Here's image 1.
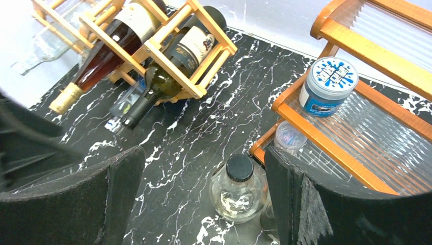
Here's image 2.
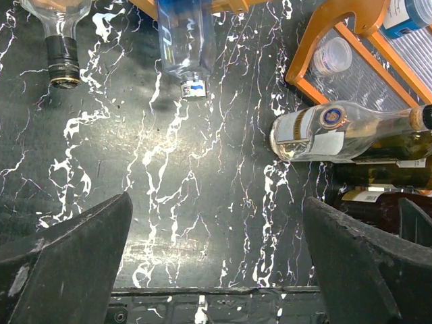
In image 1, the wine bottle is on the left.
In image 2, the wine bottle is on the right.
